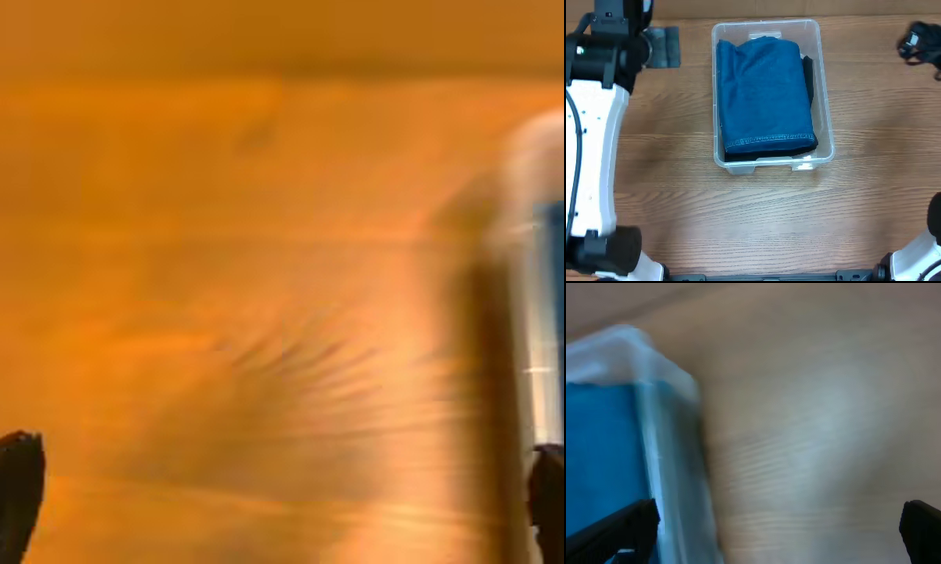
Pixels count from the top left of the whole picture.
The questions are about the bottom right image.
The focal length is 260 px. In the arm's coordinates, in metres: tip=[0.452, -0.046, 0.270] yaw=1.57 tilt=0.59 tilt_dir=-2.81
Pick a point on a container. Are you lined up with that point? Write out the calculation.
Container: pixel (672, 459)
Going straight down, the gripper lands at: (822, 467)
Offset right in the picture ≈ -0.168 m
Offset up in the picture ≈ 0.012 m
Picture right, in the arm's axes = (cos(yaw), sin(yaw)) = (cos(1.57), sin(1.57)) = (0.001, 1.000)
Picture up, in the arm's axes = (-sin(yaw), cos(yaw)) = (-1.000, 0.001)
Move = offset right × picture right + offset up × picture up = -0.168 × (0.001, 1.000) + 0.012 × (-1.000, 0.001) = (-0.012, -0.168) m
Goal = tip + move = (0.452, -0.046) + (-0.012, -0.168) = (0.440, -0.214) m
Distance to move = √((-0.012)² + (-0.168)²) = 0.168 m
Lined up (within 0.02 m)? 0.168 ≥ 0.02, so no
